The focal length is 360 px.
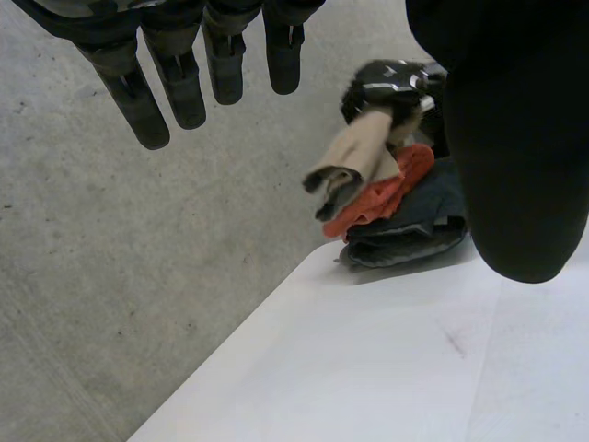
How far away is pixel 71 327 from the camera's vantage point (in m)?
0.590

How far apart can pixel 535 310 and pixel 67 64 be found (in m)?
0.853

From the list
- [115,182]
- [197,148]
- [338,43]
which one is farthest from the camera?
[338,43]

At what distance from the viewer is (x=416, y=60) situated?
1.973 meters

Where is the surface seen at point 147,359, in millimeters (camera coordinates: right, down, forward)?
(-272, 249, 661)

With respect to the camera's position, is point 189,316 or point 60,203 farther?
point 189,316

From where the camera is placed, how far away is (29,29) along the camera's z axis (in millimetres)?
651

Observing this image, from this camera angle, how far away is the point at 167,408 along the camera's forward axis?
633 mm

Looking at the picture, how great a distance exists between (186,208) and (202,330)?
0.261m

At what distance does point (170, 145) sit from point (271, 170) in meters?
0.292

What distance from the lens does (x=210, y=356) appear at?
2.420 ft

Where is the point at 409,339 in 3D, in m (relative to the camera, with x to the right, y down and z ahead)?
(0.145, 0.146, 0.458)

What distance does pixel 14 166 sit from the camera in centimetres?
58.7

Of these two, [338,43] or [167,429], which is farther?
[338,43]

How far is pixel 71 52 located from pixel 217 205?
414mm

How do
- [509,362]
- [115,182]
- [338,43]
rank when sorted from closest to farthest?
[509,362] < [115,182] < [338,43]

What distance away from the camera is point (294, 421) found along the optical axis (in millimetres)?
430

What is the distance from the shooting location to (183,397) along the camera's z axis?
2.083 feet

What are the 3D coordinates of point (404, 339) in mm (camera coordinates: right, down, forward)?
(140, 148, 464)

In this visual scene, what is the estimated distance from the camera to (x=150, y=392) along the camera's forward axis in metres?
0.651

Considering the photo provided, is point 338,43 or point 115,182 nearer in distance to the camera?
point 115,182

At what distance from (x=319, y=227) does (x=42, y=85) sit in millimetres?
734

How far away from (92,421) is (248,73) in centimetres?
89.2
